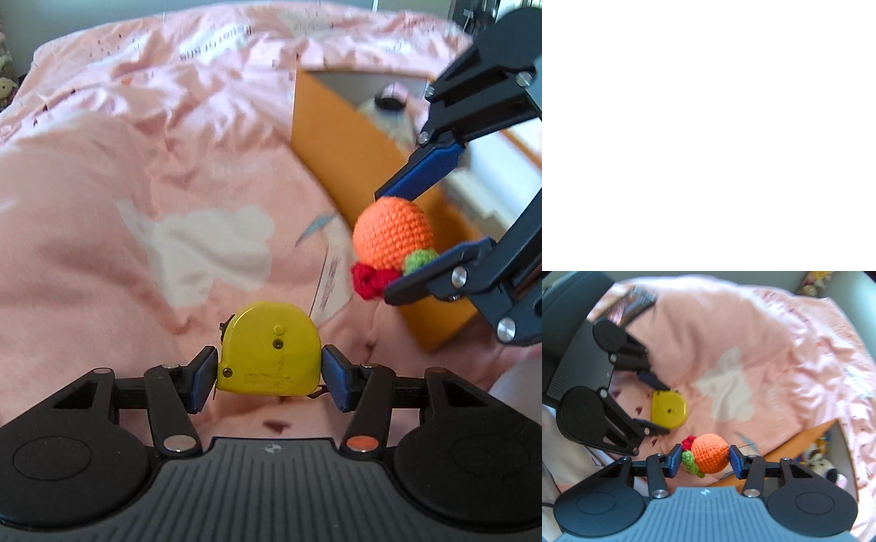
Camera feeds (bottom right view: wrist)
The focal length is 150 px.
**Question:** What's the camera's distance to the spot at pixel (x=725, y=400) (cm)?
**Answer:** 29.2

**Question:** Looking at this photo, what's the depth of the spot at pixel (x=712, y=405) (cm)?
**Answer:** 28.9

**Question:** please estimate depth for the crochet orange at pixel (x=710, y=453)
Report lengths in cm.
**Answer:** 12.9

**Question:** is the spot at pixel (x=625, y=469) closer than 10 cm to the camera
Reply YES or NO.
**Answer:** YES.

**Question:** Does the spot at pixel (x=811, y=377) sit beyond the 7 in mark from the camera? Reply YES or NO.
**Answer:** YES.

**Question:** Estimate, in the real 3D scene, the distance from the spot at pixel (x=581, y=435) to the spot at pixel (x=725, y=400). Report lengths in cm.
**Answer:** 24.4

